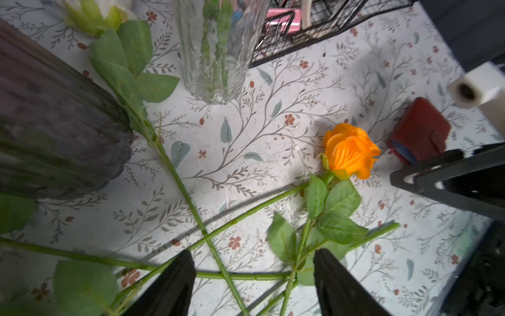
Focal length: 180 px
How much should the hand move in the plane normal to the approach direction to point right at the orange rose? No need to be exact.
Right by 11 cm, up by 1 cm

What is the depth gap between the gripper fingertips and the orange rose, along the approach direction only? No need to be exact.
12 cm

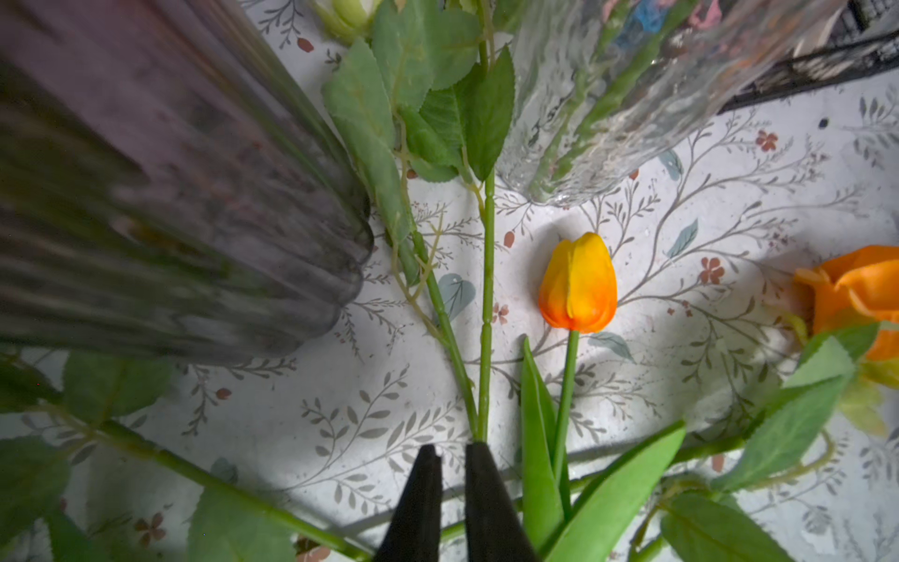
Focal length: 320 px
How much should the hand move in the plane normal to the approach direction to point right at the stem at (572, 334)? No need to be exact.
Right by 6 cm, up by 0 cm

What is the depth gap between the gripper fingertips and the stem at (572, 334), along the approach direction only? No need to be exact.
6 cm

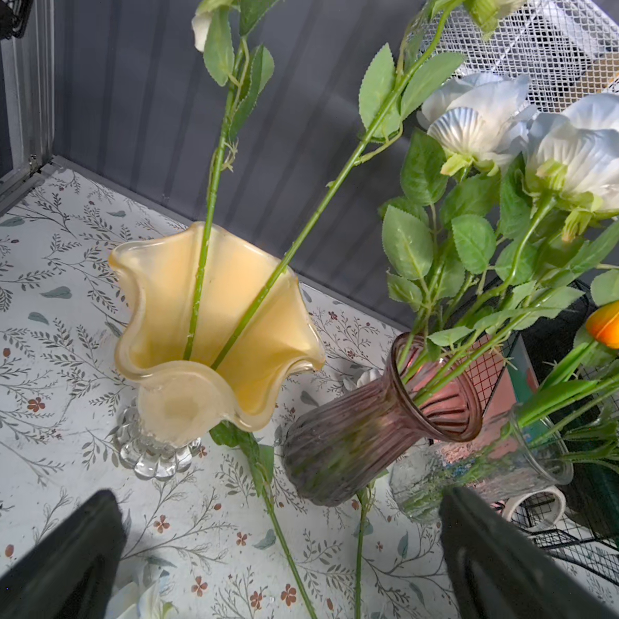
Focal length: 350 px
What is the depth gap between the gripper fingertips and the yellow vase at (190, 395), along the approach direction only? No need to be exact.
10 cm

